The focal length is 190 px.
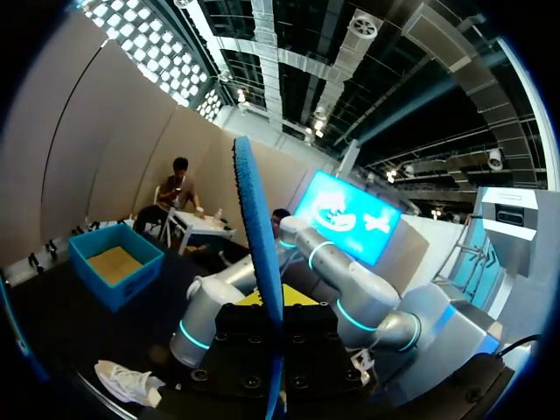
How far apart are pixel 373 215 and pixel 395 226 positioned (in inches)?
10.36

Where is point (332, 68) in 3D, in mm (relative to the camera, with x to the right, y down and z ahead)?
(1190, -3245, 3049)

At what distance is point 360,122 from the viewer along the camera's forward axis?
5347 mm

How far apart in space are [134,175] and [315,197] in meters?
2.251

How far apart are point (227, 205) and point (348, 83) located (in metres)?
4.659

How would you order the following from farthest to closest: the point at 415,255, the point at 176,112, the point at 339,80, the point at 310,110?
the point at 310,110 > the point at 339,80 > the point at 415,255 > the point at 176,112

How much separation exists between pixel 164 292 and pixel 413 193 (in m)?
8.501

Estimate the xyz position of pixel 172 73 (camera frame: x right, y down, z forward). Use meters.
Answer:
(-3.027, -4.022, 3.484)

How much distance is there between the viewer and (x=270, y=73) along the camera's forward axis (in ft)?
13.011

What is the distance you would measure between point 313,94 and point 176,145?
15.163ft

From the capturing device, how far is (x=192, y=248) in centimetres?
172.5

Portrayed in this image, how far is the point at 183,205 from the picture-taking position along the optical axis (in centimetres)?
230.9

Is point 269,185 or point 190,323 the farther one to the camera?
point 269,185

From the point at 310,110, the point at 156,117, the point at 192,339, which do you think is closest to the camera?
the point at 192,339

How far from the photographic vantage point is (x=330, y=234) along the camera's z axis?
188.8cm

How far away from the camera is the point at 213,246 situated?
6.529ft

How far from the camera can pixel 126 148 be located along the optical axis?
145.7 cm

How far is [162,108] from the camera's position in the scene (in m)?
1.645

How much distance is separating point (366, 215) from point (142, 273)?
187.3cm

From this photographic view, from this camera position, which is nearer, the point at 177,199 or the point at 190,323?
the point at 190,323

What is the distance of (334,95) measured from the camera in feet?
13.160

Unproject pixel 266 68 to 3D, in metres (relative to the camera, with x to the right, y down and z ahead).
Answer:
(-0.326, -3.916, 3.836)

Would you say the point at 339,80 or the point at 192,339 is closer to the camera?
the point at 192,339
